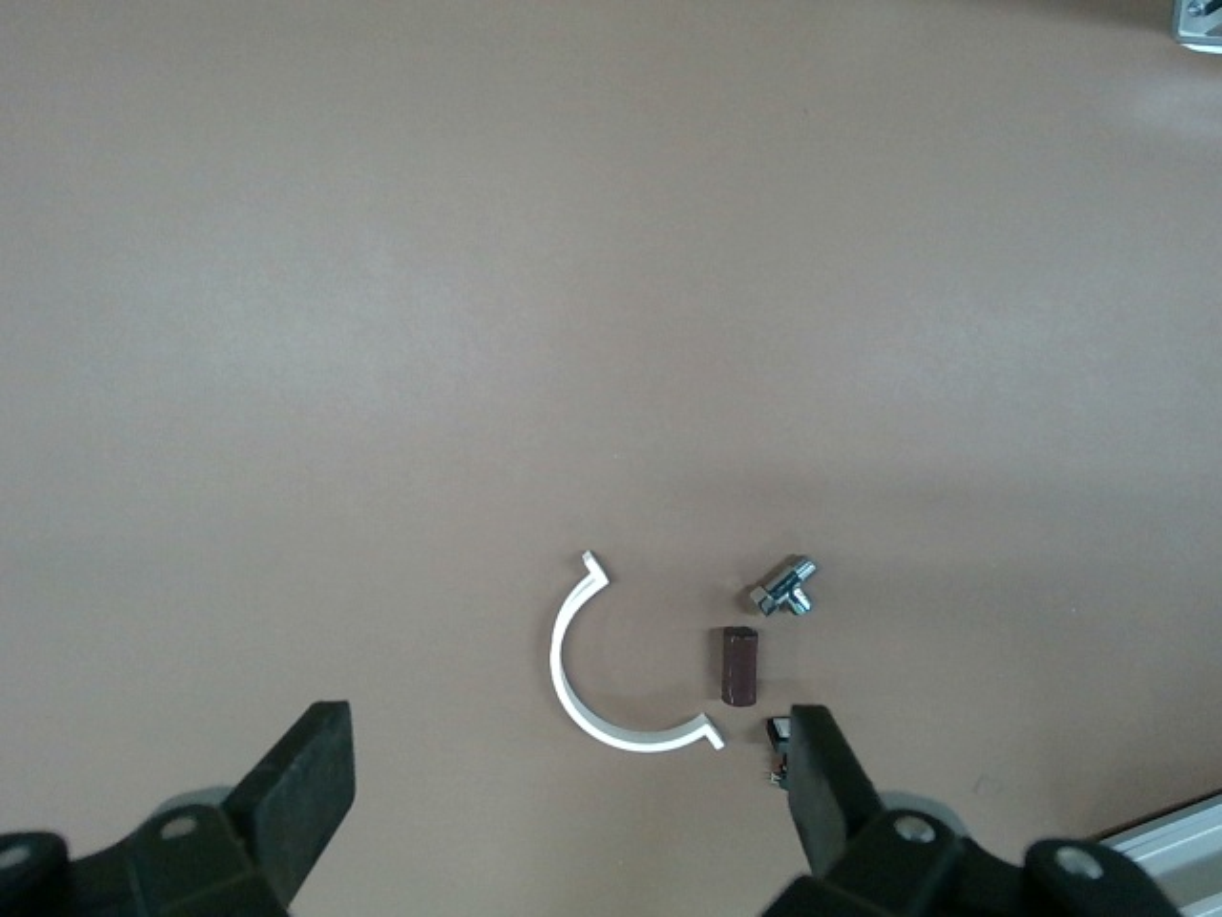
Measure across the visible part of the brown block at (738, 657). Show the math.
True size ≈ 6.8 cm
Edge pixels: (738, 627), (738, 707)
Apparent size = 707 - 627 = 80 px
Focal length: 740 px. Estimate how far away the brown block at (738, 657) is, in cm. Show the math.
Depth = focal length · true size / apparent size = 740 · 6.8 / 80 = 62.9 cm
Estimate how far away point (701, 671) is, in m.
0.64
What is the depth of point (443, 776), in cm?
63.8
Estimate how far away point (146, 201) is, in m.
0.58
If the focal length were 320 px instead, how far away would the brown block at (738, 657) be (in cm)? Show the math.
Depth = focal length · true size / apparent size = 320 · 6.8 / 80 = 27.2 cm
